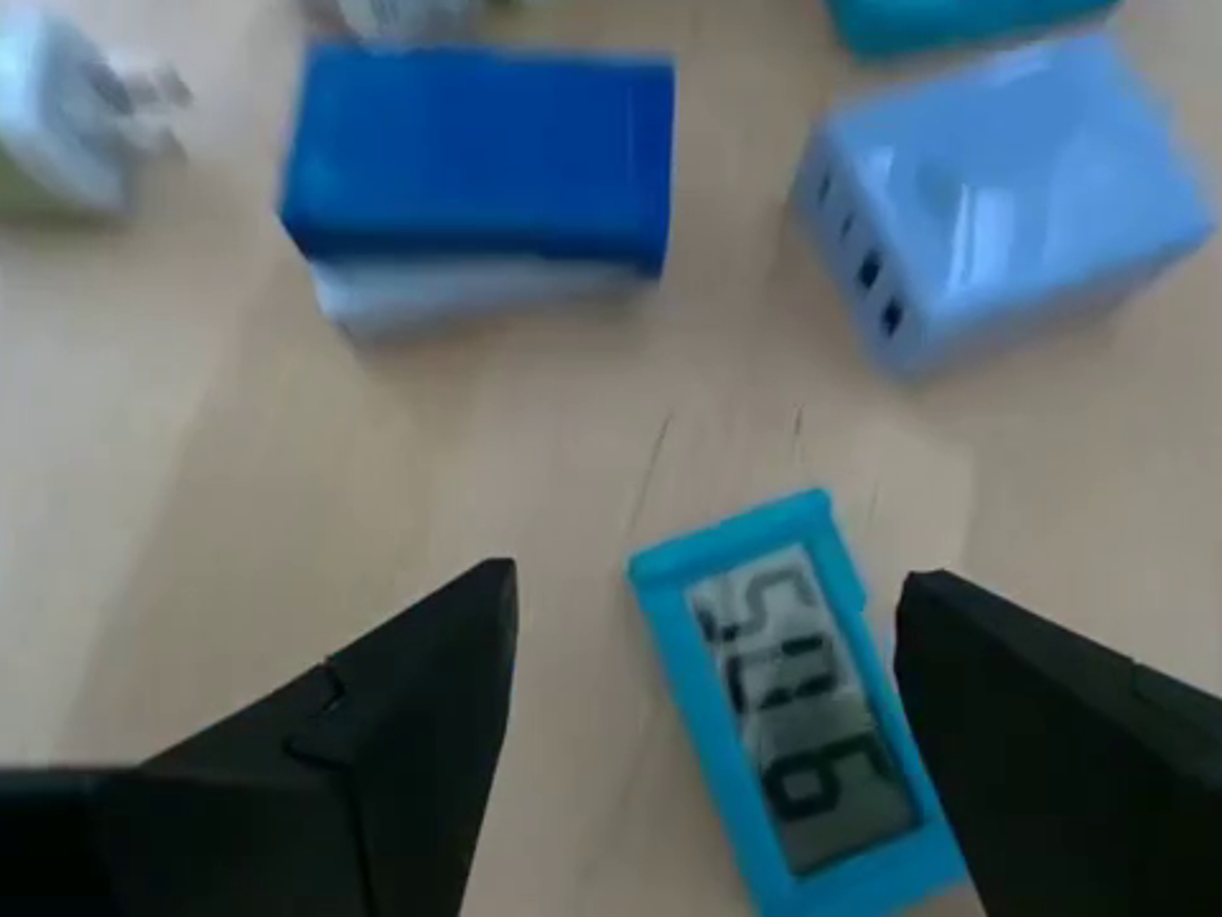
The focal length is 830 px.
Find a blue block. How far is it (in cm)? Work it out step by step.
Pixel: (477, 154)
Opposite edges: (291, 151), (670, 165)
Size in the image = sqrt((670 - 291)^2 + (165 - 151)^2) = 379 px
Physical size ≈ 5.9 cm
Distance from the camera = focal length * physical size / size in the image = 830 * 5.9 / 379 = 12.9 cm
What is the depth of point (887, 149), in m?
0.137
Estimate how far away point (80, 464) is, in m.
0.144
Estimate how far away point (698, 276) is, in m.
0.157
